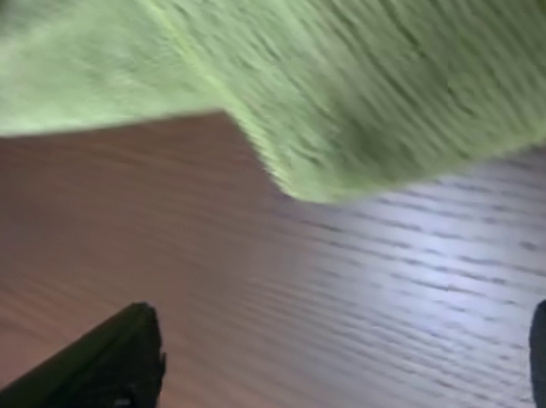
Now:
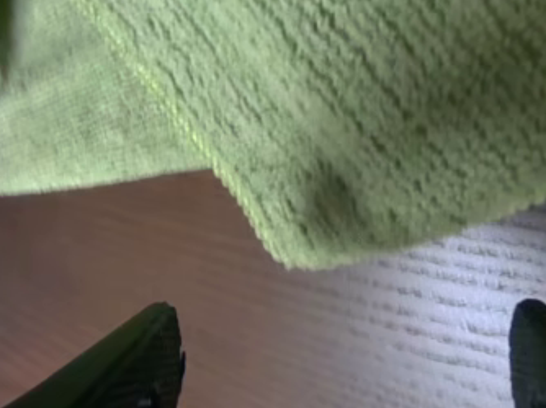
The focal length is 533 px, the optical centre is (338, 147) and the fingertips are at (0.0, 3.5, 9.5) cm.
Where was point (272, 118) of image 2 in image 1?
[289, 58]
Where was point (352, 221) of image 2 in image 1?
[365, 156]
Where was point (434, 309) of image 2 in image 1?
[431, 240]
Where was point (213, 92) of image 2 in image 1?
[230, 33]
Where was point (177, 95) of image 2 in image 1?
[191, 36]
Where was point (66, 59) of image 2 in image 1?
[72, 0]
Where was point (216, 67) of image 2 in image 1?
[234, 9]
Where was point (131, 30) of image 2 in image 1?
out of view
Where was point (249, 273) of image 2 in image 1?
[246, 209]
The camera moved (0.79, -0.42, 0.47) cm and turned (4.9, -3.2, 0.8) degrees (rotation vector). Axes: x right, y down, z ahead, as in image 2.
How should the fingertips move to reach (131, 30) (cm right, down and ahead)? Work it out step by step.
Same point in image 1: out of view, so can't triangulate
Depth ≈ 11.6 cm
Right of the camera = (x - centre x) · depth / focal length = (131 - 338) · 11.6 / 533 = -4.5 cm
Down from the camera = (y - centre y) · depth / focal length = (30 - 147) · 11.6 / 533 = -2.5 cm
Offset = (right, down, depth) - fingertips = (-4.5, -2.5, 11.6) - (0.0, 3.5, 9.5) = (-4.5, -6.0, 2.1) cm
Would closing now pinch that exact spot? no
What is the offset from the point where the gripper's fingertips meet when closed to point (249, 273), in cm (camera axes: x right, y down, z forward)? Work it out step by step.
Same point in image 1: (246, 209)
Lens distortion: small
Without the rotation = (246, 209) rotated by (-4.9, 3.2, -0.8) degrees = (277, 256)
Parallax in x = 277 - 249 = 28 px
Pixels from centre = 277 - 338 = -61 px
Depth = (focal length · move right - pixels from centre · move ahead) / parallax = (533 · 0.79 - (-61) · 0.47) / 28 = (421.07 - (-28.67)) / 28 = 449.74 / 28 = 16.1 cm
Right of the camera = (x - centre x) · depth / focal length = (249 - 338) · 16.1 / 533 = -2.7 cm
Down from the camera = (y - centre y) · depth / focal length = (273 - 147) · 16.1 / 533 = 3.8 cm
Offset = (right, down, depth) - fingertips = (-2.7, 3.8, 16.1) - (0.0, 3.5, 9.5) = (-2.7, 0.3, 6.6) cm
Would closing now pinch that exact spot? no
